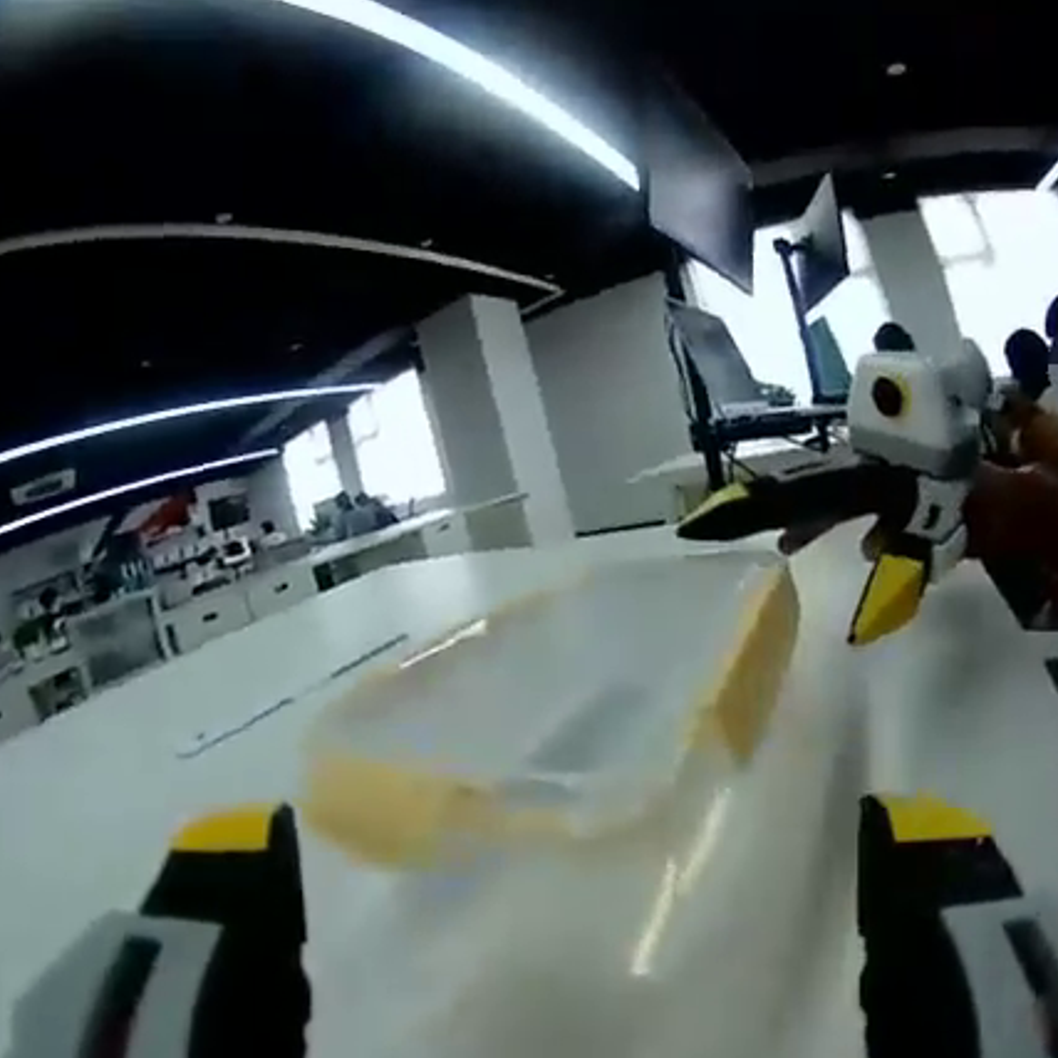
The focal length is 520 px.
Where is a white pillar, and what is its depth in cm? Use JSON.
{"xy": [479, 382], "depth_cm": 431.7}
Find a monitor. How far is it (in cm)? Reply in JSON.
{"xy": [695, 174], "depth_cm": 72.6}
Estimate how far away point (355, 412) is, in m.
5.79
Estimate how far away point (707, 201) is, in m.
0.79
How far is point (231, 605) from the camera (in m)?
2.02
